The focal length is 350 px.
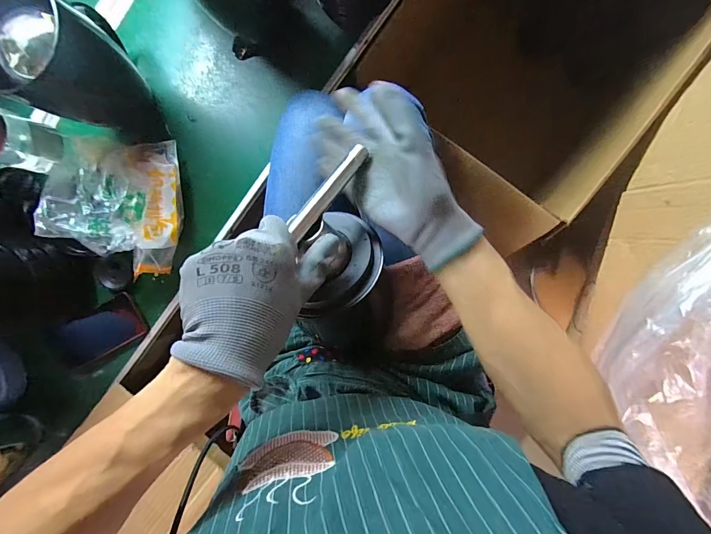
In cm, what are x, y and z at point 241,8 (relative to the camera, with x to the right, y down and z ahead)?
(-16.7, -37.7, 50.6)

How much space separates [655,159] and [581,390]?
1.474 feet

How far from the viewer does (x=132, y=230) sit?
0.472 metres

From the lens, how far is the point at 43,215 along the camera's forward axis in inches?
17.62

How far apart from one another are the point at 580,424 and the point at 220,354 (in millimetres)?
284

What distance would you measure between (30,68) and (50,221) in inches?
7.06

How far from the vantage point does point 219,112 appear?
0.546 m

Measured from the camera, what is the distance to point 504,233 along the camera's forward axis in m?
0.577

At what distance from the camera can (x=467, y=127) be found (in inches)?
41.32

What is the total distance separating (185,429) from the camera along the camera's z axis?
223mm

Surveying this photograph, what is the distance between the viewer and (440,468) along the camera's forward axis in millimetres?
233

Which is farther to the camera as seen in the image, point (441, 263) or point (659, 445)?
point (659, 445)

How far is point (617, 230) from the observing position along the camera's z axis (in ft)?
1.773

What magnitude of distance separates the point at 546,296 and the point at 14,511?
3.957ft

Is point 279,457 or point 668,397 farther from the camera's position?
point 668,397

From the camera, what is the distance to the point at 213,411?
231 millimetres

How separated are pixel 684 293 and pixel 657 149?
0.288 m

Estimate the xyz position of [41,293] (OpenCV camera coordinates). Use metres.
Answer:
(-0.485, 0.041, 0.535)

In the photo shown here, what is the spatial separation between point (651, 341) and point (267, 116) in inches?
23.26

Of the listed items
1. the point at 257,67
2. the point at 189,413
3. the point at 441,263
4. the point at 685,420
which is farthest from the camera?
the point at 257,67

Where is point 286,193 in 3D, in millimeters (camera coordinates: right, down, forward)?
(-86, -93, 436)

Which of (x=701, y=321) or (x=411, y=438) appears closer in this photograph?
(x=411, y=438)

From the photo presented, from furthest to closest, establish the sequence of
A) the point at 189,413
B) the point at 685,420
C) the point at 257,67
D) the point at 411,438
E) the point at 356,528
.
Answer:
the point at 257,67, the point at 685,420, the point at 411,438, the point at 189,413, the point at 356,528
